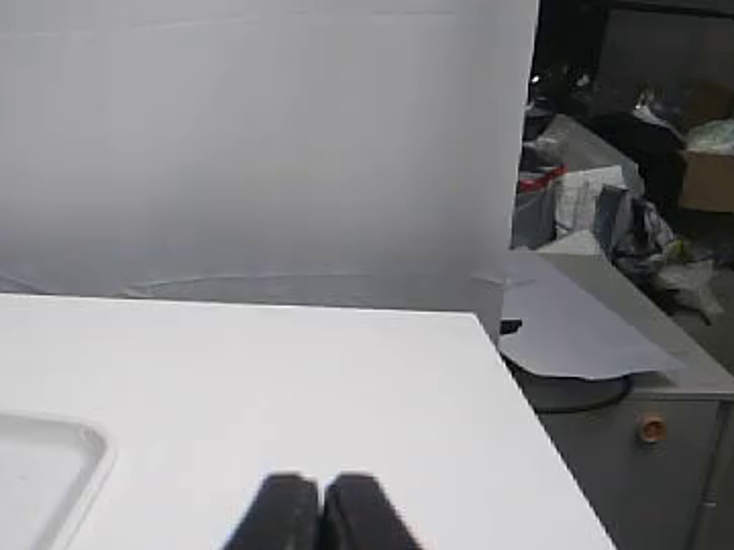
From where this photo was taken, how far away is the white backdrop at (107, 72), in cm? Estimated at 74.7 centimeters.
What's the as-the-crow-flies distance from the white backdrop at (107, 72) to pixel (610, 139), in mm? Somewhere around 3102 millimeters.
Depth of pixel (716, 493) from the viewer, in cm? Pixel (716, 493) sits about 109.7 centimeters away.
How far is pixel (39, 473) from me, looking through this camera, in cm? Looks like 50.3 centimeters.
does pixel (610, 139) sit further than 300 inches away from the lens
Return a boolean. False
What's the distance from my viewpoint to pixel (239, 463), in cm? It's about 53.4 centimeters away.
